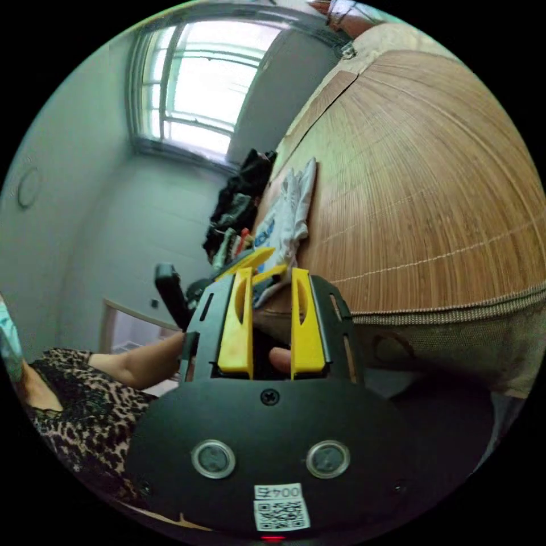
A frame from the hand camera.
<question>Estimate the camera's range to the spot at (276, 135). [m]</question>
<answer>Somewhere near 1.685 m.</answer>
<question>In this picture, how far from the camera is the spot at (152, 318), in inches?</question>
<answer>About 71.6 in.</answer>
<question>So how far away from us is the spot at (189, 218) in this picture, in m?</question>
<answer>2.261 m.</answer>
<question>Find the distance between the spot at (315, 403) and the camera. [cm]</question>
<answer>Around 4.2 cm.</answer>
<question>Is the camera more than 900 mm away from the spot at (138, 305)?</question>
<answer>Yes</answer>
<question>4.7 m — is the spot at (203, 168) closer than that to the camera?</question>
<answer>Yes</answer>
